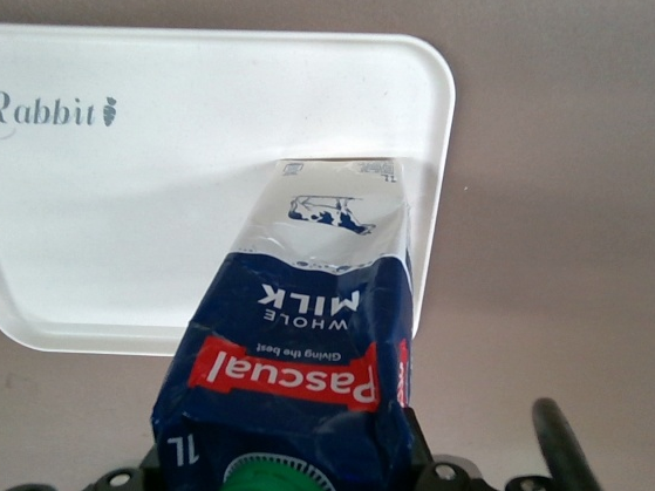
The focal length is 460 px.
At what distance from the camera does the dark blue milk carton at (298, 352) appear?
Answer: approximately 5.3 inches
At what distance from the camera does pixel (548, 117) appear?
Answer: approximately 10.3 inches
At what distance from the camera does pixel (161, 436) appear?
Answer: approximately 4.4 inches
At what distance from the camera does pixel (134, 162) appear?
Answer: approximately 10.8 inches
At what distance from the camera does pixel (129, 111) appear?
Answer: approximately 10.2 inches
